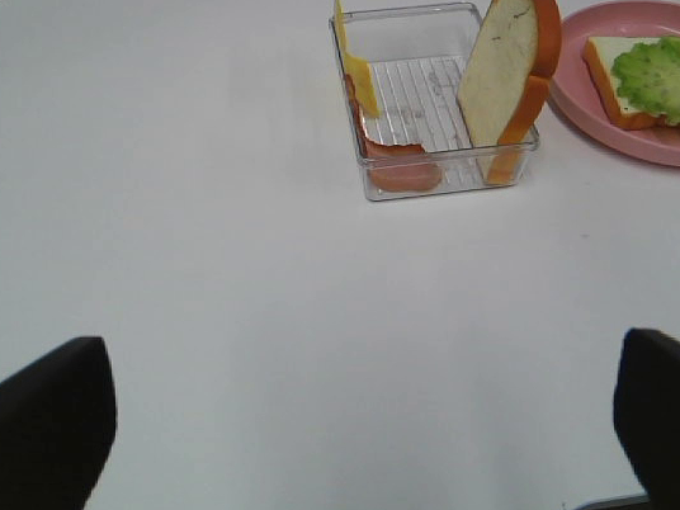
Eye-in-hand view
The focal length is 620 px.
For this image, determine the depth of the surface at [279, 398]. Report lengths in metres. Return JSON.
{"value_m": 0.386}
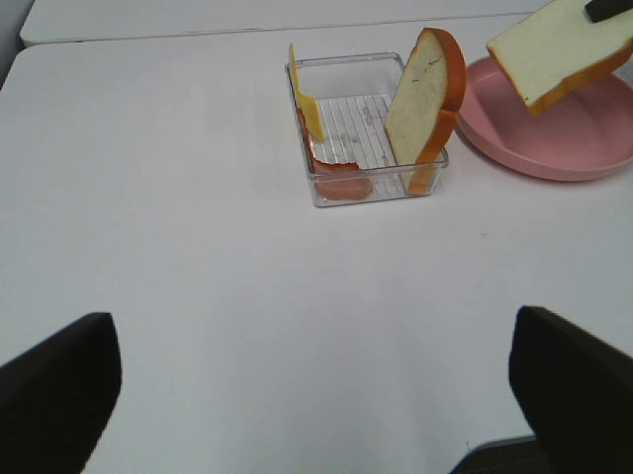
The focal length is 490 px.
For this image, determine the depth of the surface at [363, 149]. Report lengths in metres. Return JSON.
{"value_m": 0.535}
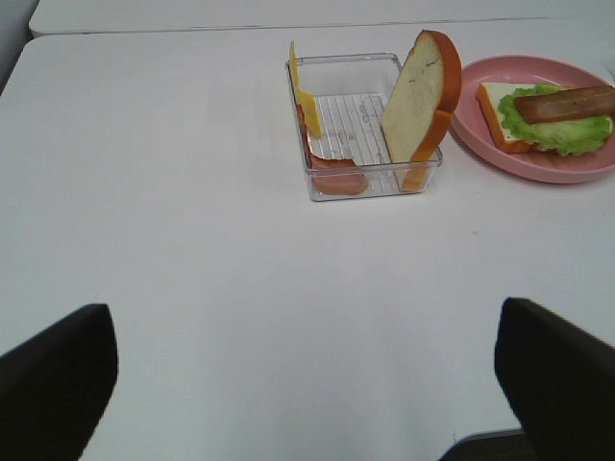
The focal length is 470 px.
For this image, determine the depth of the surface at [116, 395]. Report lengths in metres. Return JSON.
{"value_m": 0.352}
